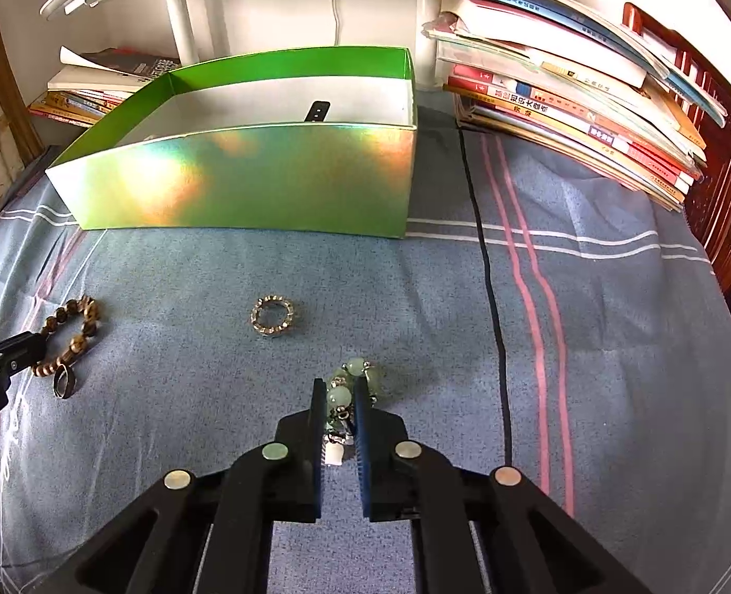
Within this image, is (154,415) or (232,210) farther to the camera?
(232,210)

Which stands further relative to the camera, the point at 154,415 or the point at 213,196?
the point at 213,196

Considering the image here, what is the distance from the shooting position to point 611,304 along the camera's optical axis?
159mm

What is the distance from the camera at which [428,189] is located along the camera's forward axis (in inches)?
8.60

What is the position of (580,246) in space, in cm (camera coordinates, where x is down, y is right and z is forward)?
(-3.7, 15.4, 19.1)

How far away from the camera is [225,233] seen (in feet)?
0.628

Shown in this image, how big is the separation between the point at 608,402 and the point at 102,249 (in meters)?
0.347

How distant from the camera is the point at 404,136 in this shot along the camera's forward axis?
5.16 inches

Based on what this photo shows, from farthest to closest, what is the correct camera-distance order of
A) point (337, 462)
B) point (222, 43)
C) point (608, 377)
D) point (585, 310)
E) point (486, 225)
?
point (222, 43)
point (486, 225)
point (585, 310)
point (608, 377)
point (337, 462)

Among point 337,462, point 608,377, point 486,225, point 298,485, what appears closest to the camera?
point 298,485

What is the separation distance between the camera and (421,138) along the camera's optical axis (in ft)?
0.847

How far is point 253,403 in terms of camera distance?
131mm

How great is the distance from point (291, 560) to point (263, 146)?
0.602 ft

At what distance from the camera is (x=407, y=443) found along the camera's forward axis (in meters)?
0.079

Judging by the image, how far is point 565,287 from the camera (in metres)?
0.168

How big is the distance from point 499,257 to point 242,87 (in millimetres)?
307

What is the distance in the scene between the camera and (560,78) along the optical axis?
0.604 ft

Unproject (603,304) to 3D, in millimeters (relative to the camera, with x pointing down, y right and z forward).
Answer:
(4, 147, 160)

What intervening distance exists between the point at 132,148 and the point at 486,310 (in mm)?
219

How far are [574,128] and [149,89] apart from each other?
0.439m

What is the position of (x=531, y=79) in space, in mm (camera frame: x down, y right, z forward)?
(-176, 138, 193)

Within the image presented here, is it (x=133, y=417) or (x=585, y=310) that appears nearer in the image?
(x=133, y=417)

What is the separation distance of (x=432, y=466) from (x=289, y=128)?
5.61 inches
